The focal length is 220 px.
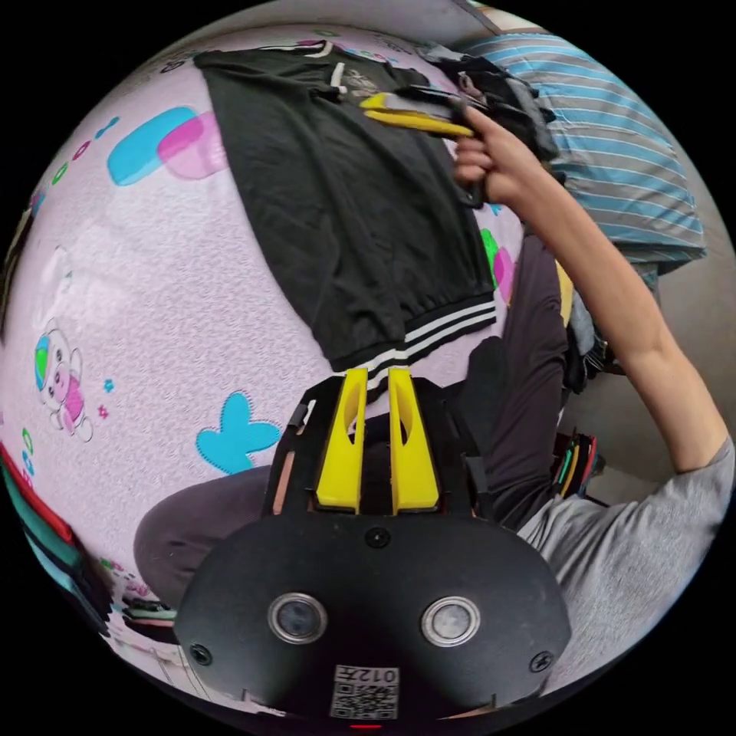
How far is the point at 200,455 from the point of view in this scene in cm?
21.5

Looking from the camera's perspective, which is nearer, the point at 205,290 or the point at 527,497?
the point at 205,290

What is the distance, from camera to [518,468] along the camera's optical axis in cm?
33.8

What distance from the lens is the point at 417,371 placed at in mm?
372

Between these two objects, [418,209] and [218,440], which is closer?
[218,440]

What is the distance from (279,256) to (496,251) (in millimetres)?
548

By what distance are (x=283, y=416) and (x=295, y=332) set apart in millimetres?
111

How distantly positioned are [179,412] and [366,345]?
261 millimetres

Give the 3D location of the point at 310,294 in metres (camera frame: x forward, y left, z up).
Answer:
(0.246, 0.073, 0.096)

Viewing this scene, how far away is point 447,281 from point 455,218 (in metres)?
0.150

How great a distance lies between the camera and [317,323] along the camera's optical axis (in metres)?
0.256

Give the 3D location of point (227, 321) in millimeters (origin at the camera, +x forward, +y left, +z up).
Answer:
(215, 166, 60)

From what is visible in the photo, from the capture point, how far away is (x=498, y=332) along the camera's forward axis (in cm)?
50.4

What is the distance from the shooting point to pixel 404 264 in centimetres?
30.9

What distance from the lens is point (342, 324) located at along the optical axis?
0.270 metres

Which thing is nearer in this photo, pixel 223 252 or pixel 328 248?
pixel 223 252

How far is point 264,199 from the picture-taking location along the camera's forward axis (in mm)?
199

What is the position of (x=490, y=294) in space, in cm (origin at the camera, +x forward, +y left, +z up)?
(43.5, -27.8, 18.4)

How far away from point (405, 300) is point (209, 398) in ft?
0.985

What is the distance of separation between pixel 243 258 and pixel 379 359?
22.6 cm

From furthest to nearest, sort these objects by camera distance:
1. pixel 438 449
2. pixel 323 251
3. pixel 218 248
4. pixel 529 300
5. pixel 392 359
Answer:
pixel 529 300, pixel 392 359, pixel 323 251, pixel 218 248, pixel 438 449

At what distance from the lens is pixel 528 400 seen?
0.394m

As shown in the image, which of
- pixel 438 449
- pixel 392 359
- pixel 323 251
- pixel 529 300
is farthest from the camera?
pixel 529 300
